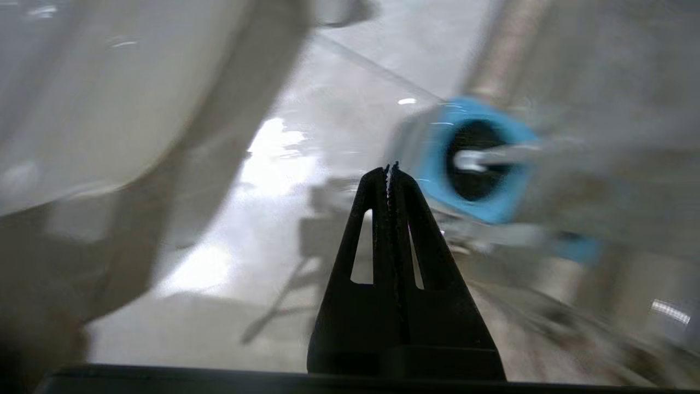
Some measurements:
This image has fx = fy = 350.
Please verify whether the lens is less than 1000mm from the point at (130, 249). Yes
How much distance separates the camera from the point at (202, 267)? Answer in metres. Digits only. 0.488
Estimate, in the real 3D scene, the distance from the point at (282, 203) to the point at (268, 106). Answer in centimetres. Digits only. 13.3
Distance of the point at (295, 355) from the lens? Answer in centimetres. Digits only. 50.7
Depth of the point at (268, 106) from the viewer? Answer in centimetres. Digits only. 48.3
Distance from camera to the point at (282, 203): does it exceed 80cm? No
